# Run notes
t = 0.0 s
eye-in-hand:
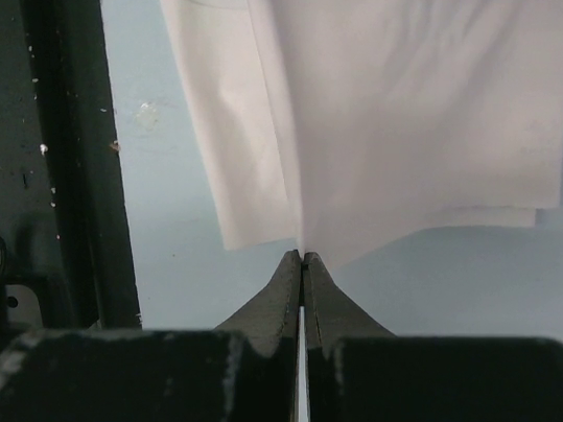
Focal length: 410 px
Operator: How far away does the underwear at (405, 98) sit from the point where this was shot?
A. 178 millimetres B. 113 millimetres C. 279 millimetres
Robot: A
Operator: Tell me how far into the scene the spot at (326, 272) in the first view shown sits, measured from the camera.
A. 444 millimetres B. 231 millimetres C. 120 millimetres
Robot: C
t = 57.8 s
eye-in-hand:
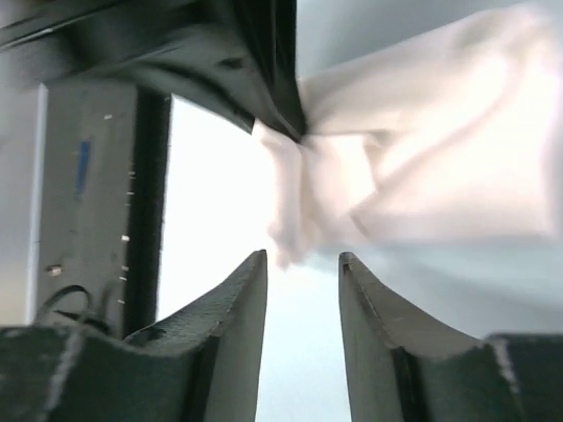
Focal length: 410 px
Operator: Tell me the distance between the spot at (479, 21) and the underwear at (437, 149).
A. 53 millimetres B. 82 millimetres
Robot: A
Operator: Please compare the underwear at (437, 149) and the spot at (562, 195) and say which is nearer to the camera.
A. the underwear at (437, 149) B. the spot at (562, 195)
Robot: B
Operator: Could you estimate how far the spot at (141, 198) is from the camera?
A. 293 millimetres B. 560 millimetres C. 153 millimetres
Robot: A
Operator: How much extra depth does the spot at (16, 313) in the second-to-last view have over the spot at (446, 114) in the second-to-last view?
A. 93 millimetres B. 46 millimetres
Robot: B
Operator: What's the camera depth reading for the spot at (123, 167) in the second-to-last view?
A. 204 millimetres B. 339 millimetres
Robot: A
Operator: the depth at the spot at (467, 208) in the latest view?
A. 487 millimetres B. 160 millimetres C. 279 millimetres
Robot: B
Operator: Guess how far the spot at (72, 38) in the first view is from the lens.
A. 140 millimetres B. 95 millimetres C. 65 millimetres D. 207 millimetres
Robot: D
